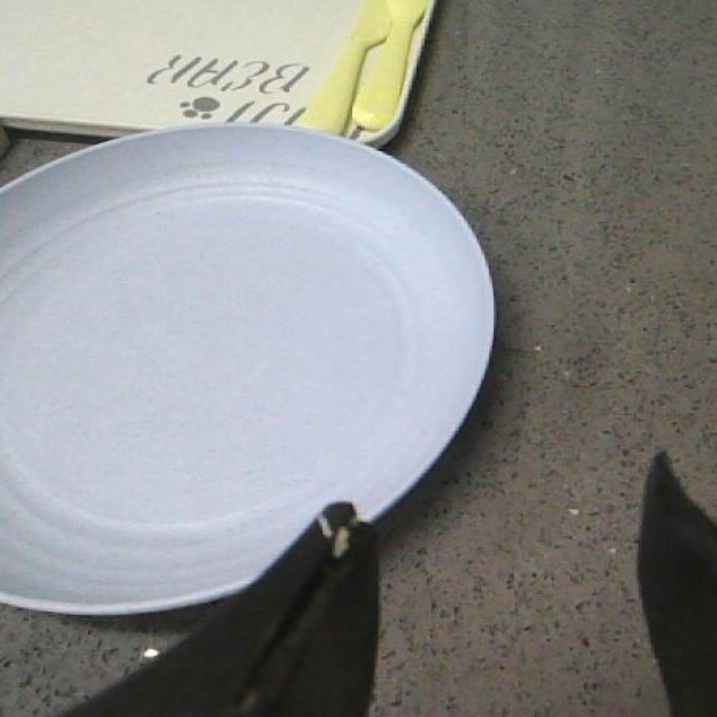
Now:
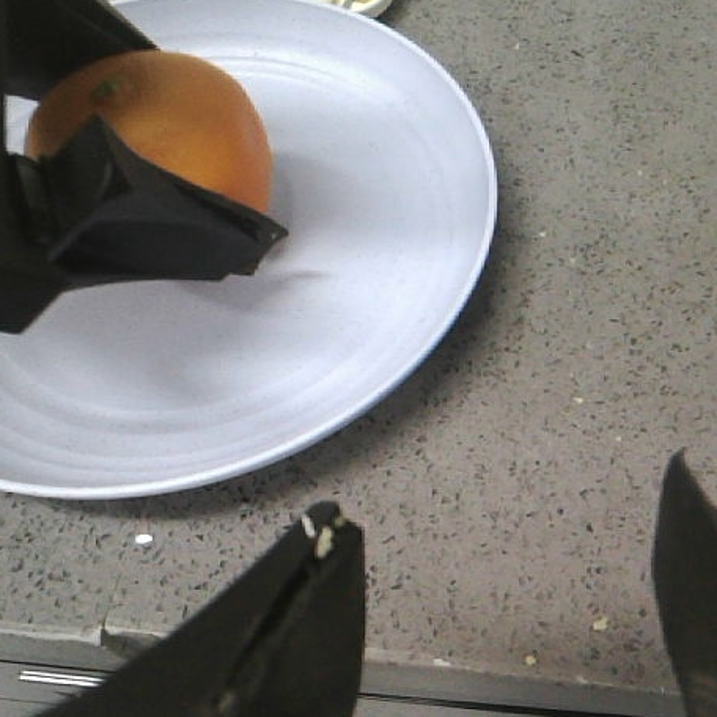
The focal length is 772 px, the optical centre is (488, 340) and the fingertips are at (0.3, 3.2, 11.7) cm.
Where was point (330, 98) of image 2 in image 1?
[340, 221]
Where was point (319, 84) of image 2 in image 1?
[330, 208]
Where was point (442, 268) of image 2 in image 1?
[444, 381]
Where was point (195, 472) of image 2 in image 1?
[202, 588]
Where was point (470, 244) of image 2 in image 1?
[469, 359]
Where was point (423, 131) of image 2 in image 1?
[426, 251]
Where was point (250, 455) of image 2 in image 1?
[254, 570]
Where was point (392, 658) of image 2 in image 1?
out of view
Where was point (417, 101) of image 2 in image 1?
[419, 223]
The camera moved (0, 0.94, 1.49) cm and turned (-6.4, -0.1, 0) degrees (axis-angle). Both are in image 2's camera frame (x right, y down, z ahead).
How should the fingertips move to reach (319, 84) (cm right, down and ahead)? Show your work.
Match in image 1: (330, 208)
Lens distortion: small
Corrected for the turn = (330, 208) rotated by (6.4, 0.1, 0) degrees = (327, 117)
Disparity in y = 117 − 84 = 33 px
Pixels from centre = 117 − 340 = -223 px
Depth = (focal length × move down − pixels from centre × move ahead) ÷ disparity = (772 × 0.94 − (-223) × 1.49) ÷ 33 = (725.68 − (-332.27)) ÷ 33 = 1057.95 ÷ 33 = 32.1 cm
Right of the camera = (x − centre x) × depth ÷ focal length = (319 − 488) × 32.1 ÷ 772 = -7.0 cm
Down from the camera = (y − centre y) × depth ÷ focal length = (84 − 340) × 32.1 ÷ 772 = -10.6 cm
Offset = (right, down, depth) − fingertips = (-7.0, -10.6, 32.1) − (0.3, 3.2, 11.7) = (-7.3, -13.8, 20.4) cm
Between the fingers? no
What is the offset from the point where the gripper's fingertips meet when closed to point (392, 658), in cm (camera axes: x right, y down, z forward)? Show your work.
Match in image 1: out of view, so can't triangulate
Estimated depth ≈ 21.8 cm
Right of the camera = (x − centre x) × depth ÷ focal length = (392 − 488) × 21.8 ÷ 772 = -2.7 cm
Down from the camera = (y − centre y) × depth ÷ focal length = (658 − 340) × 21.8 ÷ 772 = 9.0 cm
Offset = (right, down, depth) − fingertips = (-2.7, 9.0, 21.8) − (0.3, 3.2, 11.7) = (-3.0, 5.8, 10.1) cm
Between the fingers? no
